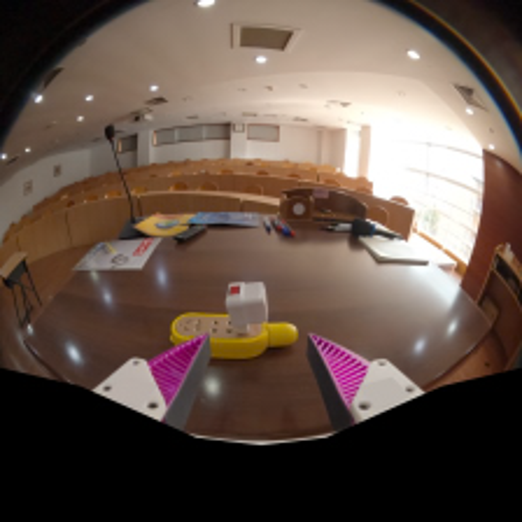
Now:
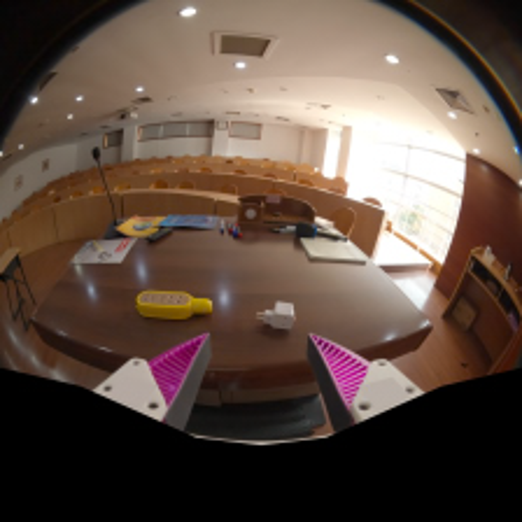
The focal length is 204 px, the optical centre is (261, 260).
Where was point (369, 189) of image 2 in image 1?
[394, 189]
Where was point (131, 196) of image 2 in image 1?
[150, 199]
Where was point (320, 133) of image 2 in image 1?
[338, 134]
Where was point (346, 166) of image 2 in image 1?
[367, 166]
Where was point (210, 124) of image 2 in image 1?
[227, 127]
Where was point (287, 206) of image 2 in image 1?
[333, 202]
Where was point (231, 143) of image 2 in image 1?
[250, 145]
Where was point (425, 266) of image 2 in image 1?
[450, 266]
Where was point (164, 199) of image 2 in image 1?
[185, 200]
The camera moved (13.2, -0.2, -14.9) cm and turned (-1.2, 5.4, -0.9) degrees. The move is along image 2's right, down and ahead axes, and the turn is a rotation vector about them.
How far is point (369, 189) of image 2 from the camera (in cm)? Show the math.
Same point in image 1: (394, 189)
Lens distortion: too large to triangulate
Estimated depth ~ 518.8 cm
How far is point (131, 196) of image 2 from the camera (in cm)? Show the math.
Same point in image 1: (150, 199)
Lens distortion: too large to triangulate
Estimated depth ~ 244.9 cm
